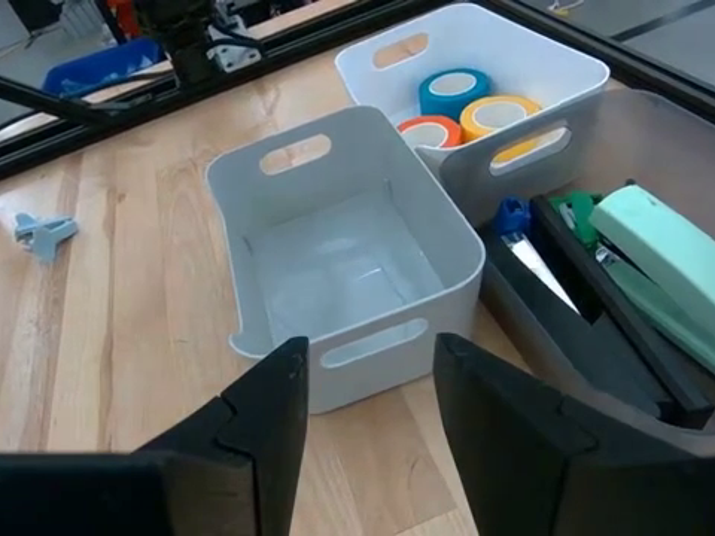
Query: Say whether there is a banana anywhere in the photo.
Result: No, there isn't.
Query: whats closer to the camera the mint-green stapler seen at (687, 283) or pixel (464, 139)
Result: The mint-green stapler seen at (687, 283).
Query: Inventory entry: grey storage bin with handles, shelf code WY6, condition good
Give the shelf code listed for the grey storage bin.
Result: The shelf code for the grey storage bin is WY6.
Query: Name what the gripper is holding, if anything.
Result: Nothing, it's empty.
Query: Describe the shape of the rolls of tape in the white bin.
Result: The rolls of tape are round, like short cylinders.
